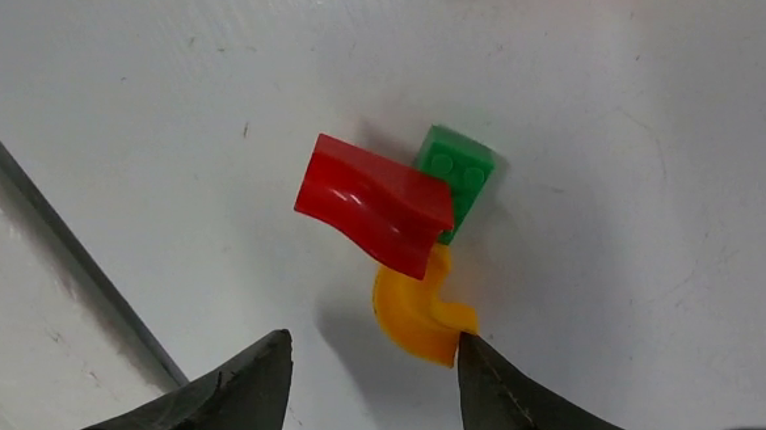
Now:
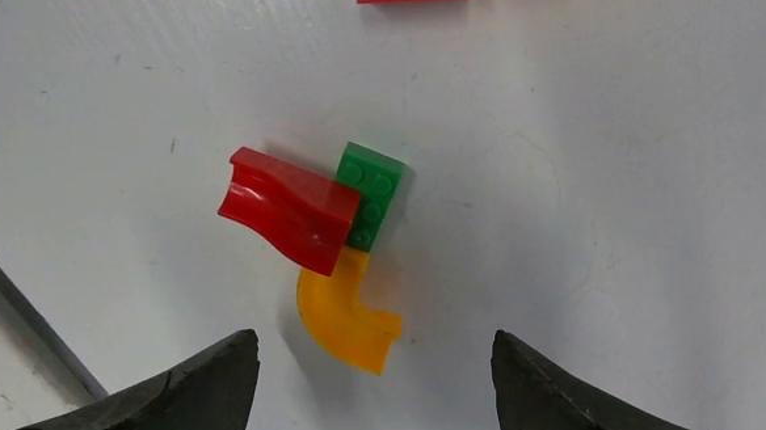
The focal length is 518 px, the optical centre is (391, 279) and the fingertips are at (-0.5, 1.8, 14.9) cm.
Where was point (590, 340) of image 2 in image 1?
[693, 343]
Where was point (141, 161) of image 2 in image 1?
[214, 146]
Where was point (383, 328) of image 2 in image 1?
[458, 323]
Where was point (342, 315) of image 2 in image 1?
[416, 309]
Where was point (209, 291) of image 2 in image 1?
[280, 279]
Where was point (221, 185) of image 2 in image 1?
[294, 171]
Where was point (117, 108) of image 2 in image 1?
[191, 92]
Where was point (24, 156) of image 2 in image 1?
[105, 142]
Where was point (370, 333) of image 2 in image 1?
[444, 328]
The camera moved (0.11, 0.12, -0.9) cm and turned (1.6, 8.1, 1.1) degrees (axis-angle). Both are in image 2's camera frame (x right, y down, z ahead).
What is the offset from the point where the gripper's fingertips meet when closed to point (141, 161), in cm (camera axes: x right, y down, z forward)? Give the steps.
Match in image 1: (214, 146)
Lens distortion: small, but the shift is too small to rely on once the turn is undone
Depth by eye ≈ 14.2 cm
Right of the camera = (x - centre x) · depth / focal length = (141 - 391) · 14.2 / 518 = -6.9 cm
Down from the camera = (y - centre y) · depth / focal length = (161 - 279) · 14.2 / 518 = -3.2 cm
From the fingertips = (right, down, depth) - fingertips = (-6.9, -3.2, 14.2) - (-0.5, 1.8, 14.9) = (-6.4, -5.0, -0.7) cm
If I closed now, would that point be between the fingertips? no
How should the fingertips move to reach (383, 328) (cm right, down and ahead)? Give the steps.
Match in image 1: (458, 323)
Lens distortion: small
Without the rotation = (458, 323) rotated by (-1.6, -8.1, -1.1) degrees = (385, 337)
Shift in y = 337 - 328 = 9 px, too small to triangulate
Depth by eye ≈ 15.7 cm
Right of the camera = (x - centre x) · depth / focal length = (383 - 391) · 15.7 / 518 = -0.2 cm
Down from the camera = (y - centre y) · depth / focal length = (328 - 279) · 15.7 / 518 = 1.5 cm
From the fingertips = (right, down, depth) - fingertips = (-0.2, 1.5, 15.7) - (-0.5, 1.8, 14.9) = (0.3, -0.3, 0.8) cm
If I closed now, would that point be between the fingertips? maybe
